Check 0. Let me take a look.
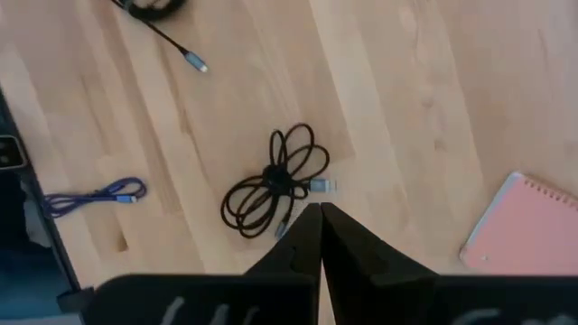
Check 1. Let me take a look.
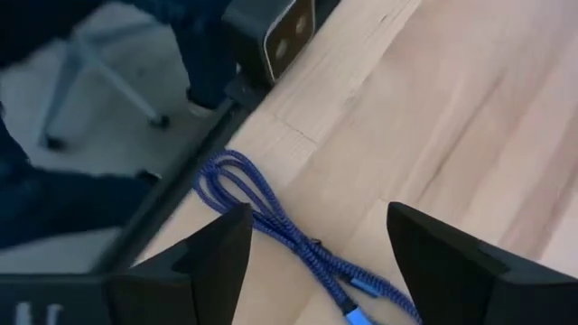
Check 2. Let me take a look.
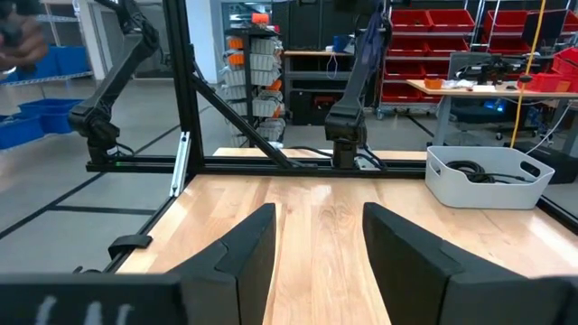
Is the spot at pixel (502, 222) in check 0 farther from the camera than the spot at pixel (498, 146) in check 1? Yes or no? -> yes
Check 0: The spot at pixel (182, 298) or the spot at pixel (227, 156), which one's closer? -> the spot at pixel (182, 298)
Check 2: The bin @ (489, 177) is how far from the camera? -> 0.567 metres
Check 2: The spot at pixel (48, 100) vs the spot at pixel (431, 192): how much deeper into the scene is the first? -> 2.373 metres
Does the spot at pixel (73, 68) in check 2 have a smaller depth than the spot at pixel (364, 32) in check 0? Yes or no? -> no
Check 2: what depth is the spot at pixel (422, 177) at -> 0.662 metres
